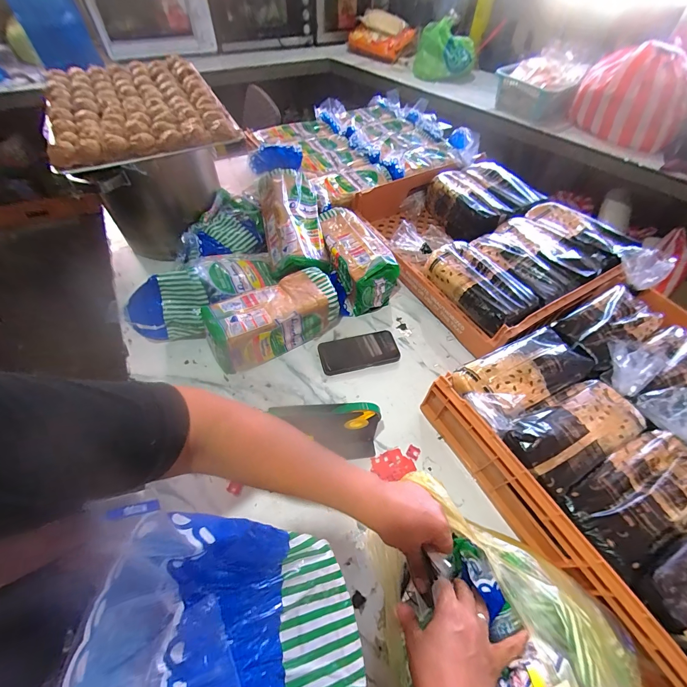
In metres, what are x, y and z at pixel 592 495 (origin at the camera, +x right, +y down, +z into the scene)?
(0.344, 0.210, 0.453)

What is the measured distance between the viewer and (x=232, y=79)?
1.92 m

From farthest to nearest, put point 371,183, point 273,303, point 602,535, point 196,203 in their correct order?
point 371,183 > point 196,203 > point 273,303 > point 602,535

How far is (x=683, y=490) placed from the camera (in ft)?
1.50

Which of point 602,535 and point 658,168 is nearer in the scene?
point 602,535

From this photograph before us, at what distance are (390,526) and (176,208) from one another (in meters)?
0.79

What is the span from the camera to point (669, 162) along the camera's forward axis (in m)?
1.37

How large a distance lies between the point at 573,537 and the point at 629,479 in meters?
0.13

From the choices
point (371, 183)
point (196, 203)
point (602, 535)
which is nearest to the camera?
point (602, 535)

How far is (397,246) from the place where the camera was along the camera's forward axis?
827 millimetres

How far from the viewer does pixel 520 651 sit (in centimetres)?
32.7

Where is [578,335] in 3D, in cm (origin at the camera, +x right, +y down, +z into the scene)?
(44.8, -1.5, 62.5)

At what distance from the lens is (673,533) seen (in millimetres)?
428

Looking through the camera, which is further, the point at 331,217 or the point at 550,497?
the point at 331,217

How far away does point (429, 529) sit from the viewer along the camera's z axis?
1.189ft

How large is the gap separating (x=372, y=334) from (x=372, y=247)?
8.05 inches

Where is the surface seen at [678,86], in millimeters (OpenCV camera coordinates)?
(1333, -1024, 1306)

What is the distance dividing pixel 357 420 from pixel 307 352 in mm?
242

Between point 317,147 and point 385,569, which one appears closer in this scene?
point 385,569

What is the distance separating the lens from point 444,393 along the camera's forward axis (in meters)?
0.54

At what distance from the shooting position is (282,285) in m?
0.69

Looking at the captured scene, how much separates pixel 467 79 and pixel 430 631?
8.590 ft

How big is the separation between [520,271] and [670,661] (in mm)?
629
